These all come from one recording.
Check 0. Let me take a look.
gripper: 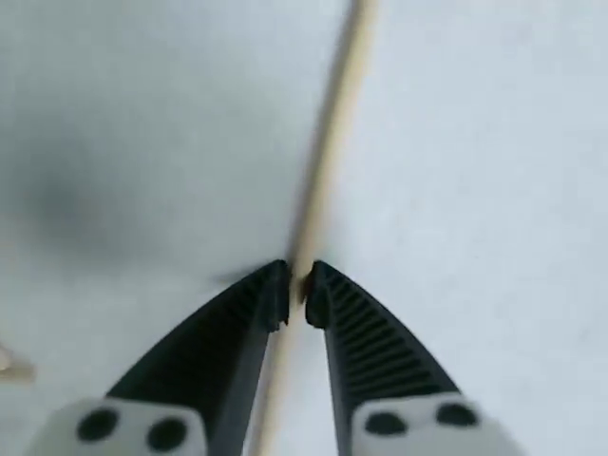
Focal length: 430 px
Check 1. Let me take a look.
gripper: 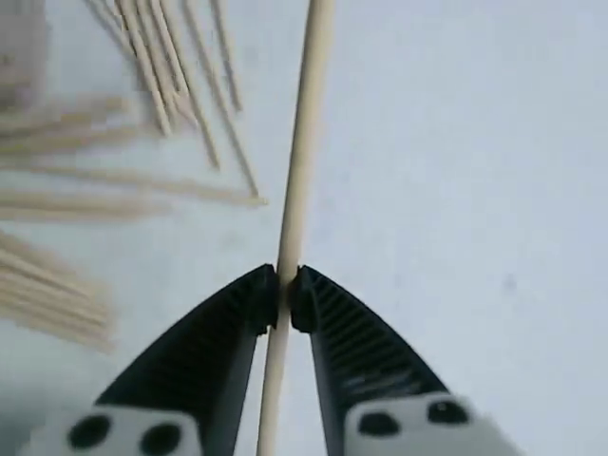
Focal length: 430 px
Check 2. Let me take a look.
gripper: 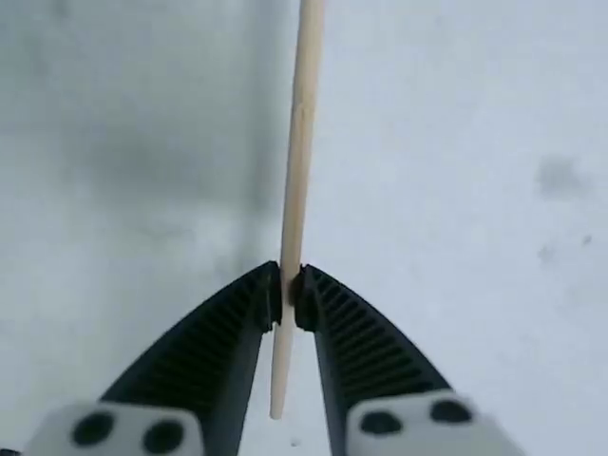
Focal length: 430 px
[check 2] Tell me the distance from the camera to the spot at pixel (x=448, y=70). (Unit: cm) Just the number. 12.9
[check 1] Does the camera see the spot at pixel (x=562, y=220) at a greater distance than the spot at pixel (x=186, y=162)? yes
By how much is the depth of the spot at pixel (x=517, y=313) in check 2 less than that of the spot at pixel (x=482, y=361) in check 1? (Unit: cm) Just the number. 15.7
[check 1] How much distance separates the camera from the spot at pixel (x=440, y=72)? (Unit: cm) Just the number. 30.4
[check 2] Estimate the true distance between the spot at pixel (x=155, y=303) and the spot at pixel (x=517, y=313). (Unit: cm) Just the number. 14.1
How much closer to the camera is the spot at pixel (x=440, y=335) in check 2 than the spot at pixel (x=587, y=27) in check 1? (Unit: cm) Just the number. 15.7
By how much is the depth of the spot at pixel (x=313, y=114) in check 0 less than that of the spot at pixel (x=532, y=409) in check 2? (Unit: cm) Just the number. 7.4
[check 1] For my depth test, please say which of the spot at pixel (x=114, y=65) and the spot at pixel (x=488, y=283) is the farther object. spot at pixel (x=488, y=283)
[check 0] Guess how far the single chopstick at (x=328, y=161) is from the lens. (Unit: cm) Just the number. 11.4
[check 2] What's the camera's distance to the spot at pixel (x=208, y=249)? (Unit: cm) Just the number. 16.1
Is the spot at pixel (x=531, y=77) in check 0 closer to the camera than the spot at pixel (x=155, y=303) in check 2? yes
